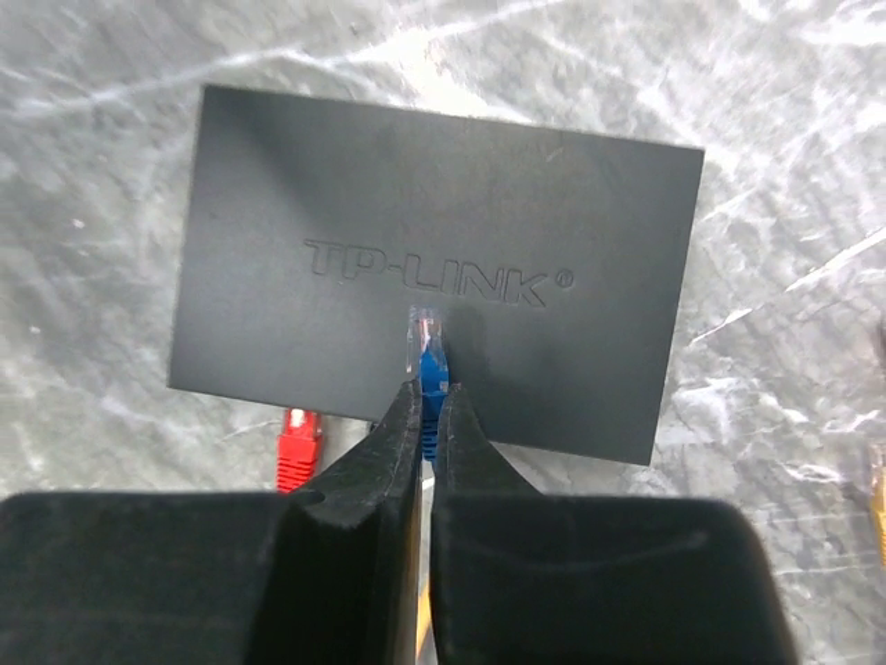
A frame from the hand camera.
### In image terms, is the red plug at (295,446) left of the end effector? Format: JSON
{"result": true}

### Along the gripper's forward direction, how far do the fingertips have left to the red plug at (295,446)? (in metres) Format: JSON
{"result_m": 0.006}

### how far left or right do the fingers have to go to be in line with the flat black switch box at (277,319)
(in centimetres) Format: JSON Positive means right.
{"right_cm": -5.1}

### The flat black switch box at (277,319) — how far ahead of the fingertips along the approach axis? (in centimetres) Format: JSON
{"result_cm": 3.3}

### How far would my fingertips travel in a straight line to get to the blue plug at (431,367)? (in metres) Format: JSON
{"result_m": 0.011}

